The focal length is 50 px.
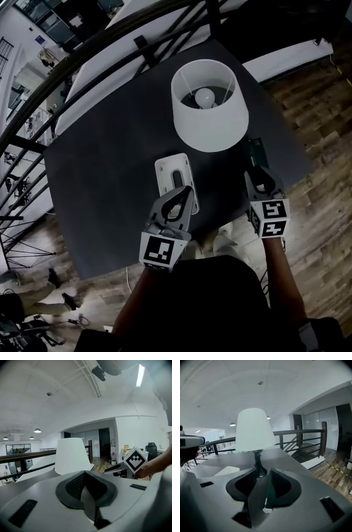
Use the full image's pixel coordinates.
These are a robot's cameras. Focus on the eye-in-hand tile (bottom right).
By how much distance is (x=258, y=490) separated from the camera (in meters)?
0.20

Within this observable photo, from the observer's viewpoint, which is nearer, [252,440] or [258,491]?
[252,440]

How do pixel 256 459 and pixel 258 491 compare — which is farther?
pixel 256 459

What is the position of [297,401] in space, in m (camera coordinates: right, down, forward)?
(1.504, -2.045, 1.704)

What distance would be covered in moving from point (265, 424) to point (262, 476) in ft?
0.96

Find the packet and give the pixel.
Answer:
[269,492]

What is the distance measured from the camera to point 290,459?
0.46 metres

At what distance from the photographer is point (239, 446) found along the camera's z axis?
0.18m

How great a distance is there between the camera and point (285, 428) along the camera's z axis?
13.087 feet

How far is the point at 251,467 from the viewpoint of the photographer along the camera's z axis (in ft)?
1.32

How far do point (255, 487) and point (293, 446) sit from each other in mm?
2929

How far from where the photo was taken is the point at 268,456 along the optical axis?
0.57 metres

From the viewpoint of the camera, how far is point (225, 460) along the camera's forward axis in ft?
1.69

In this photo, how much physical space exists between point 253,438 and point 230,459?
0.57 metres

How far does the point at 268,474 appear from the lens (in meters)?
0.31

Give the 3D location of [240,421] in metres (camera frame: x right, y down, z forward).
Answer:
(-0.108, -0.101, 0.183)

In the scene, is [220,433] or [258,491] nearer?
[258,491]

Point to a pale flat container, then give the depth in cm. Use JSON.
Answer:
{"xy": [226, 471], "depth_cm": 27.5}

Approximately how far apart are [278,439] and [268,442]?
7.408 ft
